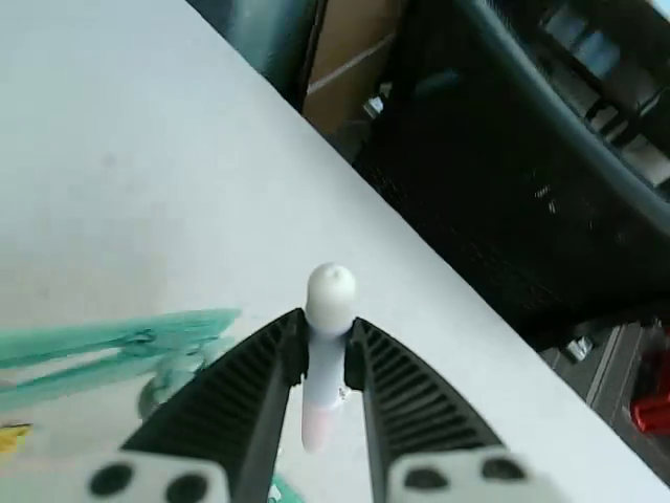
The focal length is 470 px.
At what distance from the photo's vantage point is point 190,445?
82mm

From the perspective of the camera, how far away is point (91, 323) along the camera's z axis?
1.205ft

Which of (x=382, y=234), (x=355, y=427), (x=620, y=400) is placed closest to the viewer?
(x=355, y=427)

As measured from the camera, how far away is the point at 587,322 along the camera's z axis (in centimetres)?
69.7

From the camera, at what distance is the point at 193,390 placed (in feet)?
0.320

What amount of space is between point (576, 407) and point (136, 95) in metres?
0.579

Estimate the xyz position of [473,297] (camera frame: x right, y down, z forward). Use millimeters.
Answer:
(147, 52, 547)

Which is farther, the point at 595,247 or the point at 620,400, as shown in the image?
the point at 620,400

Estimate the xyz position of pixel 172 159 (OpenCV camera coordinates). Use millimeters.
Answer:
(-172, -90, 466)

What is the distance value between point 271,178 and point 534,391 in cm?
36.8

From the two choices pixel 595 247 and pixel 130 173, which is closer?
pixel 130 173

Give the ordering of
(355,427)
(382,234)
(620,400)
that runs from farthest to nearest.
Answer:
(620,400) > (382,234) > (355,427)

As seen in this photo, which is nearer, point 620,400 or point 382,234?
point 382,234

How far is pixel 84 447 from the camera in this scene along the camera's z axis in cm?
32.7

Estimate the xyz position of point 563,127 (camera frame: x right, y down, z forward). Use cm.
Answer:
(21.7, -12.5, 47.5)

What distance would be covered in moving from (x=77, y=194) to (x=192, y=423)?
391mm

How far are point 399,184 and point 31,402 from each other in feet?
1.898

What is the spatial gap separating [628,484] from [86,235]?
59.9 cm

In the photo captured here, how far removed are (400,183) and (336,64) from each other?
740 mm

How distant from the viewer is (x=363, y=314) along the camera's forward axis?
473 millimetres

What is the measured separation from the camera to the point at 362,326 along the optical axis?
13.3 cm

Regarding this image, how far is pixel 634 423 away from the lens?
1586 millimetres

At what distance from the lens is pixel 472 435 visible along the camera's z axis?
8.8 centimetres
